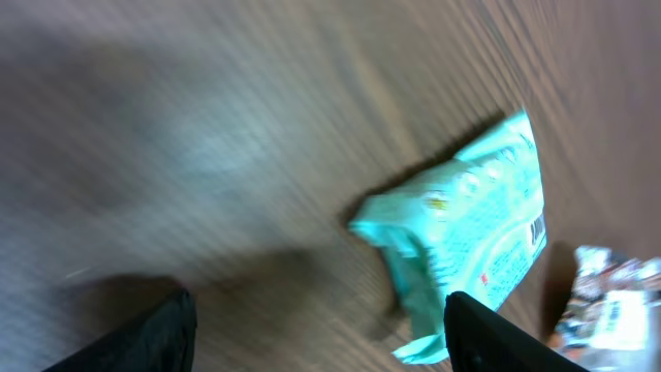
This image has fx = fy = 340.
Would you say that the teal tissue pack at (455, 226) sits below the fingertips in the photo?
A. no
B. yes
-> A. no
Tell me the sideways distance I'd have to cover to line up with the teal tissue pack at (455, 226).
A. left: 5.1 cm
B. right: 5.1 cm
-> B. right: 5.1 cm
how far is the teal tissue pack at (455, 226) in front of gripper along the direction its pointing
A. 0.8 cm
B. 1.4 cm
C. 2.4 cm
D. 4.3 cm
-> D. 4.3 cm
